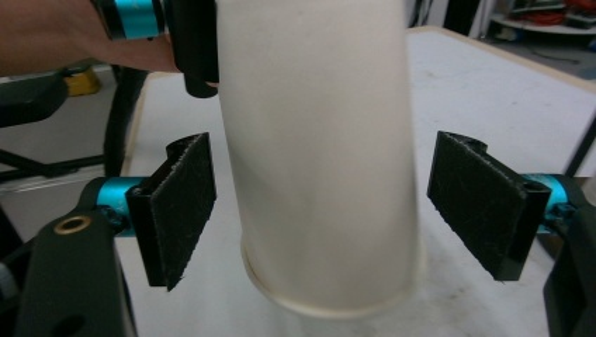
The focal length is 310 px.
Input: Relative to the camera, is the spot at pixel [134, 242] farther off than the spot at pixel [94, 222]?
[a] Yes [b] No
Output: a
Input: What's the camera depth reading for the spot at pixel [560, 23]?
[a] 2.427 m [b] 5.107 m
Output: a
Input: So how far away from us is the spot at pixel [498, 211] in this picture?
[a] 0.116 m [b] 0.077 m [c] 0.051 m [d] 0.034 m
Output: b
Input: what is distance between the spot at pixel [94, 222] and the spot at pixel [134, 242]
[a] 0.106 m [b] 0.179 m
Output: b
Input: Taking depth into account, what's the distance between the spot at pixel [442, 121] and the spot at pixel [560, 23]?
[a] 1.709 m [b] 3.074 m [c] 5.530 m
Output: b
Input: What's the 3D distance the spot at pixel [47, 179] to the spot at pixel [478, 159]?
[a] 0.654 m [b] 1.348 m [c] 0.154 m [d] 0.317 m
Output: b
